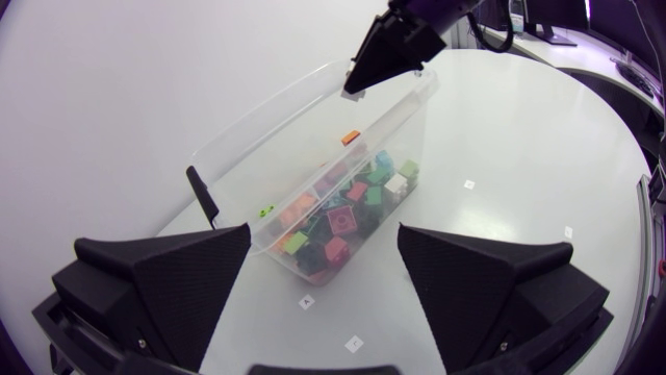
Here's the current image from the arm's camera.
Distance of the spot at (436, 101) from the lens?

Approx. 0.507 m.

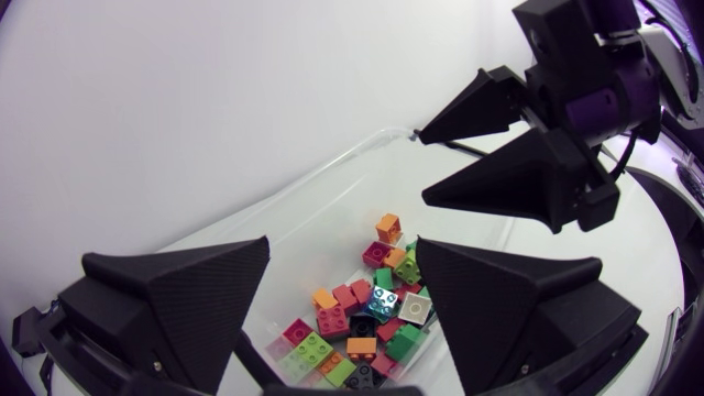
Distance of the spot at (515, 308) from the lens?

Approx. 0.044 m.

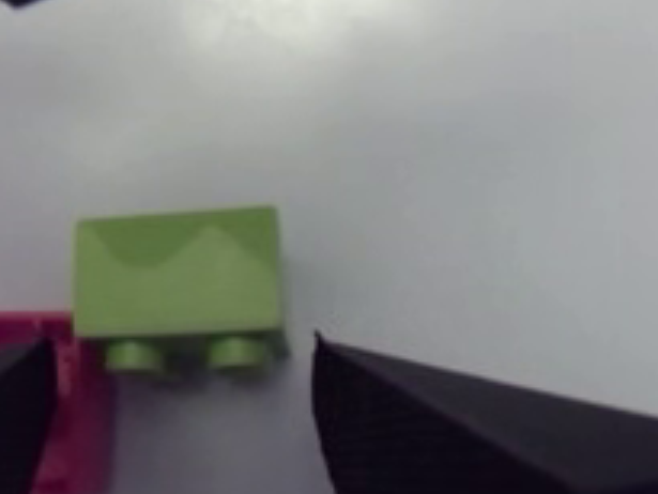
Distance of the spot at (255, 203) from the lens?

Approx. 0.142 m.

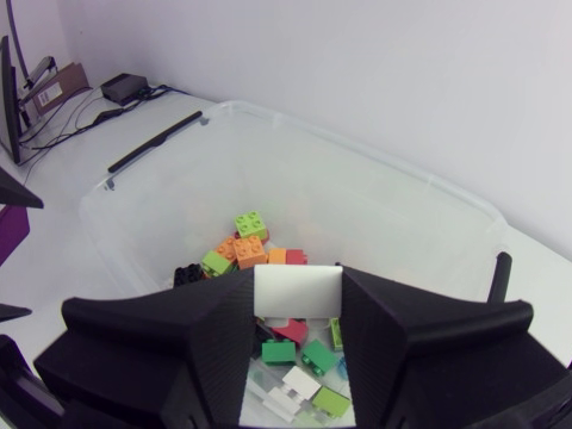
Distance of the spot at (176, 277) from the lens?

Approx. 0.275 m.

